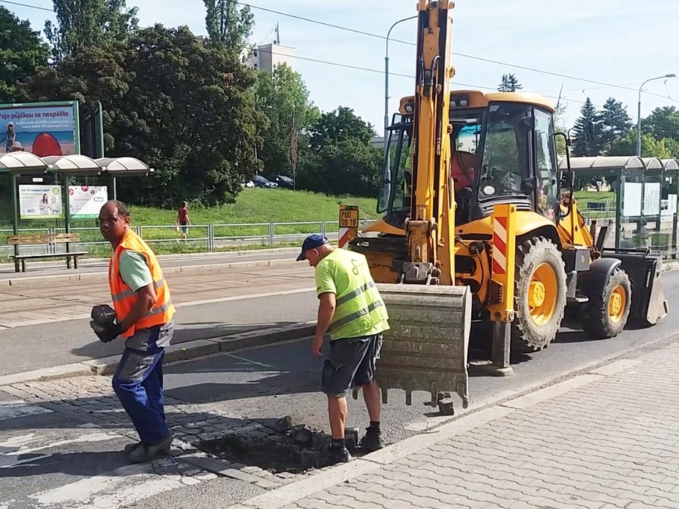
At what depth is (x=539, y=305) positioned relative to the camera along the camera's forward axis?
848 centimetres

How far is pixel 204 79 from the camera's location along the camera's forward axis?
136ft

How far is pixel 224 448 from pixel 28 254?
18.4m

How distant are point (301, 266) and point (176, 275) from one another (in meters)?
4.21

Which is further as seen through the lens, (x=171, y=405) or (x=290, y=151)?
(x=290, y=151)

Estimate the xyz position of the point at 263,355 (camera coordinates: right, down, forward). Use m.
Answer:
(-0.91, 1.21, 8.58)

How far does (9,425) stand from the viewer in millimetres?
5770

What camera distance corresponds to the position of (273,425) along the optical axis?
5.87 meters

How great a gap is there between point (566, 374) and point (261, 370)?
10.9 feet

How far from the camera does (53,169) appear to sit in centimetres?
2020

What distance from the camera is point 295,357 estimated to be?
8.51 m

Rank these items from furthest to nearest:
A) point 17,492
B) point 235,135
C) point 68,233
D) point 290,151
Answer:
point 290,151
point 235,135
point 68,233
point 17,492

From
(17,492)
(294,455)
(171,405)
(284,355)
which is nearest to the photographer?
(17,492)

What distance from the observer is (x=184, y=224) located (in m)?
27.8

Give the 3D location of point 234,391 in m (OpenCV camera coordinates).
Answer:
(-1.01, 1.33, 6.93)

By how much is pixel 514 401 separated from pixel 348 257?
93.9 inches

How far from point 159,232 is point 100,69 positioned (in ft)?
55.5

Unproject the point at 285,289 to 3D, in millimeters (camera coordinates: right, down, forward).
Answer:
(-1111, 718, 14800)

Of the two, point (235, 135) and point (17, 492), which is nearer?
point (17, 492)

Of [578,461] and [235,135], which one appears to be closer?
[578,461]

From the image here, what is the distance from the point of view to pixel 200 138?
42119 millimetres

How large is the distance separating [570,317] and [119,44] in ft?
117

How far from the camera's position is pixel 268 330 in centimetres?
954
